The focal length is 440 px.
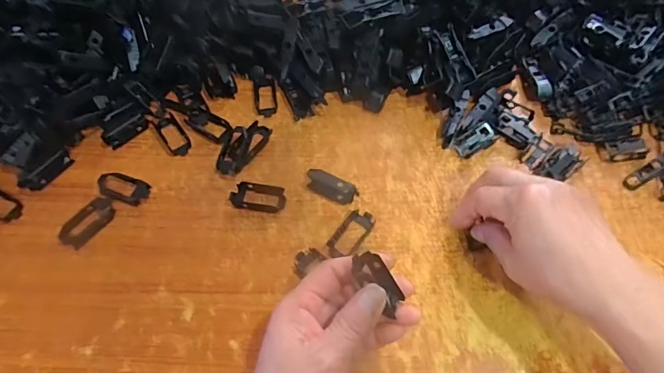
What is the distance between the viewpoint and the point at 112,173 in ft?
1.374

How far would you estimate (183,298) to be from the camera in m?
0.358

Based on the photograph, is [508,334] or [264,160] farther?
[264,160]

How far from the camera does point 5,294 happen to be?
36.2cm

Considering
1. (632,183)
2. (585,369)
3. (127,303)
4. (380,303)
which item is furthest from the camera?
(632,183)

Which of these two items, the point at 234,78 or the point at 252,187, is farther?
the point at 234,78

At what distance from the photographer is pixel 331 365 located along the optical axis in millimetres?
267

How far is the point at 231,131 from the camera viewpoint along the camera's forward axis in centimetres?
44.2

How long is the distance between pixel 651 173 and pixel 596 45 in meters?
0.145

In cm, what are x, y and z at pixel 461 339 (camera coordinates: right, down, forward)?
(10.0, 11.8, 33.9)

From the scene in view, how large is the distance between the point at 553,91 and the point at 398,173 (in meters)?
0.183

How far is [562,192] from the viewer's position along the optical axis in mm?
298

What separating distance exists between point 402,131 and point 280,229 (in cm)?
16.0

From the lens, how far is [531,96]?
18.17 inches

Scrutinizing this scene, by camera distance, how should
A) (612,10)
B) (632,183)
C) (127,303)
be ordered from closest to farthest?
(127,303)
(632,183)
(612,10)

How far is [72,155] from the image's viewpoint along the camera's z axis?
435mm

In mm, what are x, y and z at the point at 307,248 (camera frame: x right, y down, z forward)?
(-21, 53, 378)

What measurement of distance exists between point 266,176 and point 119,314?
0.557 feet

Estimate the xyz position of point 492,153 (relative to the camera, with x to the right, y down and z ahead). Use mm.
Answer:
(157, -32, 429)

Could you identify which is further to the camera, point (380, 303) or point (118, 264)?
point (118, 264)

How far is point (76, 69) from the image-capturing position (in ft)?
1.368

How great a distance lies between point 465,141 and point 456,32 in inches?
5.02

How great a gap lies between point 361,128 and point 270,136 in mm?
93
